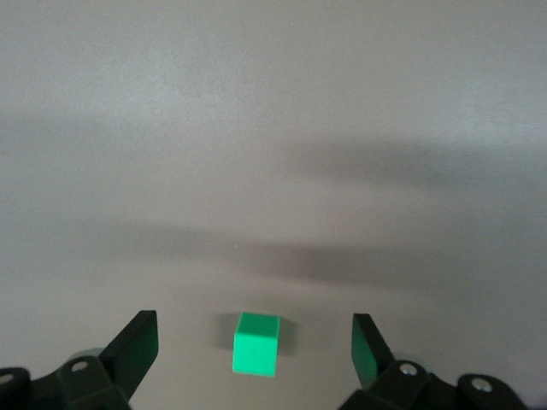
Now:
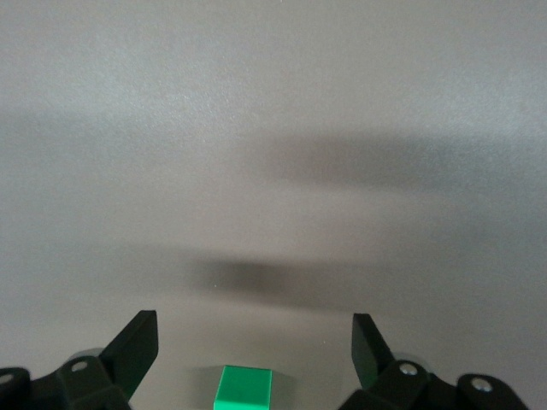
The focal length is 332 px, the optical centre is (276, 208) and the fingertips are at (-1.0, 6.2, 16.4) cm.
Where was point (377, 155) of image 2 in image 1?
[382, 159]
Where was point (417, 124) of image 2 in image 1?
[420, 131]
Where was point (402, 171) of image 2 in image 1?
[406, 171]
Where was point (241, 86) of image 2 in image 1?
[260, 89]
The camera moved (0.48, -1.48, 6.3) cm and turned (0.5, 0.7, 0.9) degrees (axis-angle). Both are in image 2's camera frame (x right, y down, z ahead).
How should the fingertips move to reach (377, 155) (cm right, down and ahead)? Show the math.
Match in image 1: (382, 159)
Lens distortion: small
Corrected for the turn = (382, 159) rotated by (-0.5, -0.7, -0.9) degrees = (377, 161)
Shift in y = 161 − 155 = 6 px, too small to triangulate
Depth by eye ≈ 19.7 cm
Right of the camera = (x − centre x) × depth ÷ focal length = (377 − 276) × 19.7 ÷ 332 = 6.0 cm
Down from the camera = (y − centre y) × depth ÷ focal length = (155 − 208) × 19.7 ÷ 332 = -3.1 cm
Offset = (right, down, depth) − fingertips = (6.0, -3.1, 19.7) − (-1.0, 6.2, 16.4) = (7.0, -9.3, 3.3) cm
If I closed now, would that point be between the fingertips? no
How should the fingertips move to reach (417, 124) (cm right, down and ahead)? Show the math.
Match in image 1: (420, 131)
Lens distortion: small
Corrected for the turn = (420, 131) rotated by (-0.5, -0.7, -0.9) degrees = (414, 132)
Shift in y = 132 − 124 = 8 px, too small to triangulate
Depth by eye ≈ 19.2 cm
Right of the camera = (x − centre x) × depth ÷ focal length = (417 − 276) × 19.2 ÷ 332 = 8.2 cm
Down from the camera = (y − centre y) × depth ÷ focal length = (124 − 208) × 19.2 ÷ 332 = -4.9 cm
Offset = (right, down, depth) − fingertips = (8.2, -4.9, 19.2) − (-1.0, 6.2, 16.4) = (9.2, -11.1, 2.8) cm
If I closed now, would that point be between the fingertips? no
